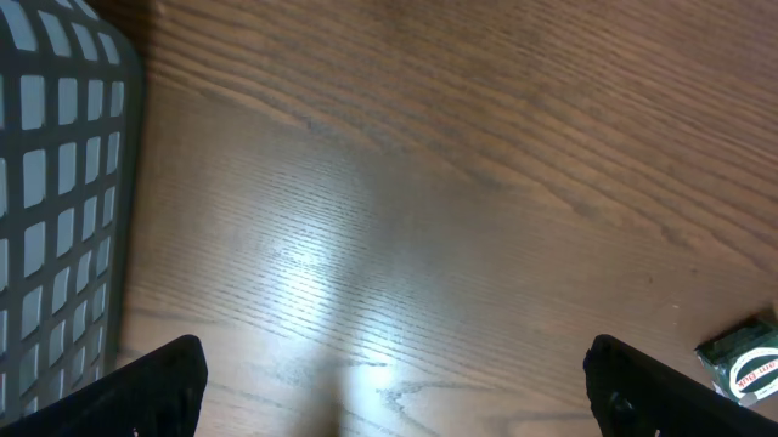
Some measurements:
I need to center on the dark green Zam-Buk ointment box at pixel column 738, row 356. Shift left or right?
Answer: right
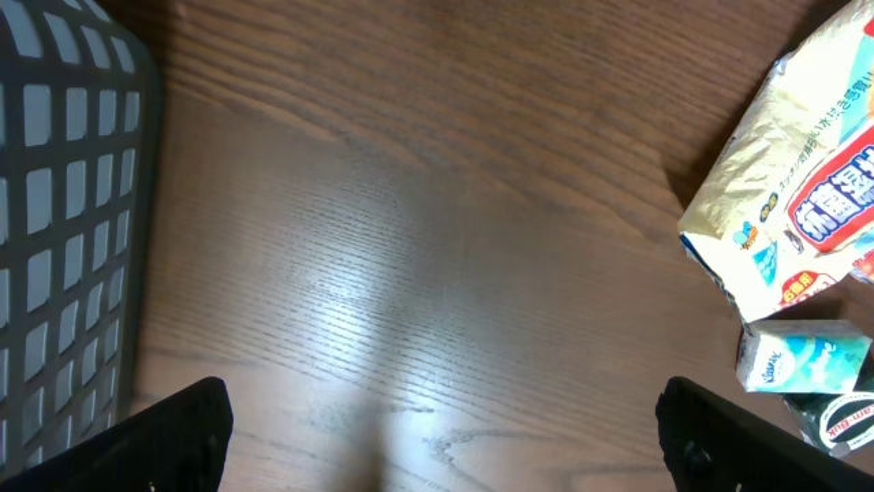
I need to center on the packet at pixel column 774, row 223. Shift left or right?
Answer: right
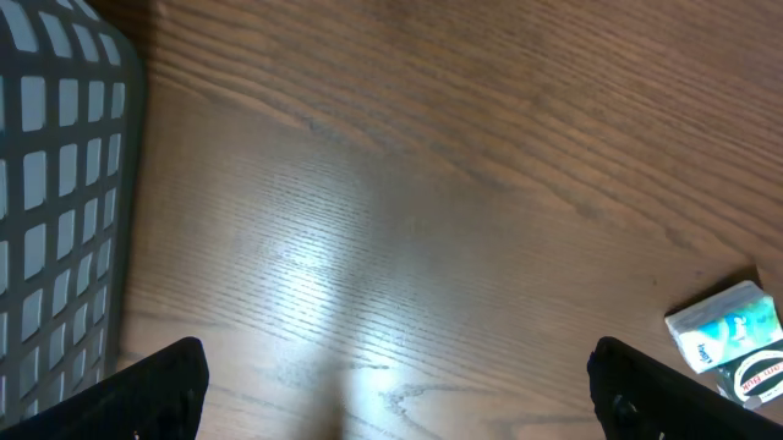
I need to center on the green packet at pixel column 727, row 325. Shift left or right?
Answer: right
